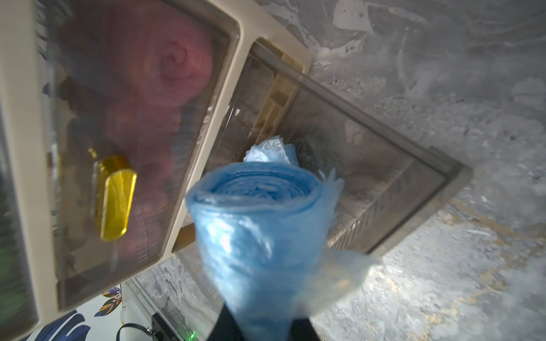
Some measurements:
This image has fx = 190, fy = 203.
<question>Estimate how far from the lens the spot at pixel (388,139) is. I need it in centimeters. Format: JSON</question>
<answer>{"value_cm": 13.8}</answer>
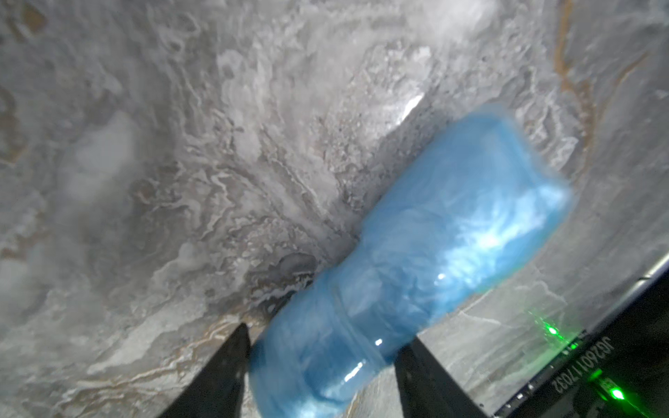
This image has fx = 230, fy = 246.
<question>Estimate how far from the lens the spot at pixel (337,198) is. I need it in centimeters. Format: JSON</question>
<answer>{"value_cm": 8.4}</answer>
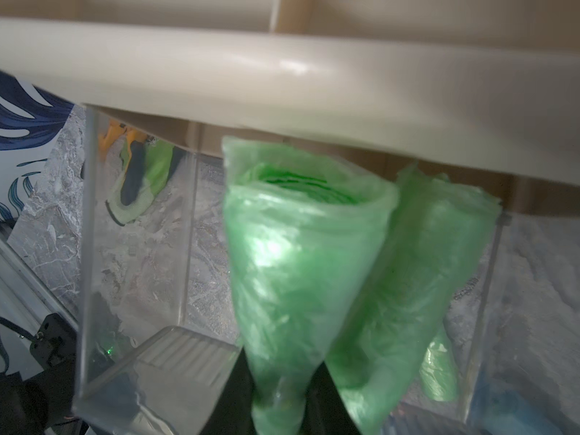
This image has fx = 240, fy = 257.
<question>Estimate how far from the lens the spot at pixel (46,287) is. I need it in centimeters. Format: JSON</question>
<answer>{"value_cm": 37.1}</answer>
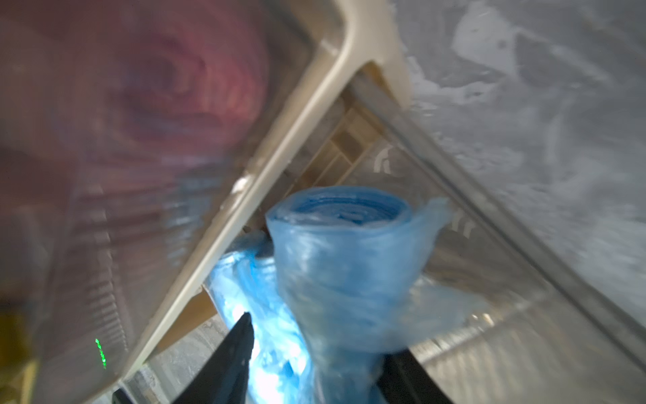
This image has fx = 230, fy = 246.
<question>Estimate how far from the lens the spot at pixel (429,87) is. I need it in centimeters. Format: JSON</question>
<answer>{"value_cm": 11.5}</answer>
